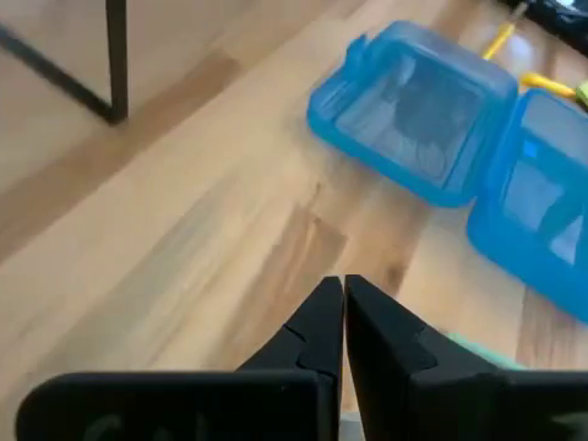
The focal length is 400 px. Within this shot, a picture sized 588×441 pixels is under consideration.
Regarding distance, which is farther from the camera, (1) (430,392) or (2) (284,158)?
(2) (284,158)

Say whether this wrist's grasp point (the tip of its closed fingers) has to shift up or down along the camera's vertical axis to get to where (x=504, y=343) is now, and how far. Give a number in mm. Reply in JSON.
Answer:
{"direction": "down", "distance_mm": 55}

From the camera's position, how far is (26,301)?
0.156 m

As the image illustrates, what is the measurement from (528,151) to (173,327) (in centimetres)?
36.0

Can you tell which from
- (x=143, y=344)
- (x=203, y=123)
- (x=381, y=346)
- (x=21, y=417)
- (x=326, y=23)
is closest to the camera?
(x=21, y=417)

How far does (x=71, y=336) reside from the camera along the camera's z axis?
15.5cm

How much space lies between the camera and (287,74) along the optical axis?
12.33 inches

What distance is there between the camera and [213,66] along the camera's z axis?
0.284m

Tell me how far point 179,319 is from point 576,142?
41.4 cm

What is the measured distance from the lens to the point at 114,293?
17.0 cm

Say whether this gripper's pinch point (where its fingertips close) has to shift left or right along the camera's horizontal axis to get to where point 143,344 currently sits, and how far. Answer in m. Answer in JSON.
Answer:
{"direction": "left", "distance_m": 0.075}

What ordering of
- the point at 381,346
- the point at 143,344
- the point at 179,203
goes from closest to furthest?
the point at 381,346 → the point at 143,344 → the point at 179,203

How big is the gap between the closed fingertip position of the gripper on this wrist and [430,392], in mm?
59

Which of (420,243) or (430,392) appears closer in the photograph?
(430,392)

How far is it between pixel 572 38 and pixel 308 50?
1.600 feet

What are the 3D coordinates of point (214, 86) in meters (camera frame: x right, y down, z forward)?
(-0.054, -0.091, 0.272)

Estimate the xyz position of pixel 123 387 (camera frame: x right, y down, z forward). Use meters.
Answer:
(-0.015, 0.015, 0.035)

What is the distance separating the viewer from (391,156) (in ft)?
1.002

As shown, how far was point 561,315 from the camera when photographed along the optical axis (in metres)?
0.274

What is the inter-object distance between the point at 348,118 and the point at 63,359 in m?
0.245

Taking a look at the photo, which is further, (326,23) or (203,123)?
(326,23)

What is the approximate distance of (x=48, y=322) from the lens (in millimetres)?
155

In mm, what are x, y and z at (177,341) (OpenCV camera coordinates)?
(-49, 51, 169)

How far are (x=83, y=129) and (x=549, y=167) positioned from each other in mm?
392

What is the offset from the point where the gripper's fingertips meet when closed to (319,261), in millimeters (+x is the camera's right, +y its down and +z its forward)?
(1, 3, 112)

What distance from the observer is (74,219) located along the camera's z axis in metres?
0.183

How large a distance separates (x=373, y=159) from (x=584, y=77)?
1.510 feet
